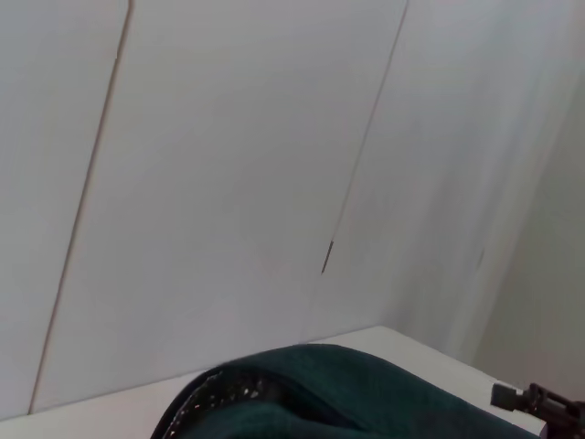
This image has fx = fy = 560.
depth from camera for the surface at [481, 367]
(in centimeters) ~177.8 cm.
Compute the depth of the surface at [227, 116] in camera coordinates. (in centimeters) ~49.4 cm.
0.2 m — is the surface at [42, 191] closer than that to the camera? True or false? False.
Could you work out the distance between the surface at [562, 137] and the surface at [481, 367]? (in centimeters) ~74.4 cm.
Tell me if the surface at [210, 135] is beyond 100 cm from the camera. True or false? False.
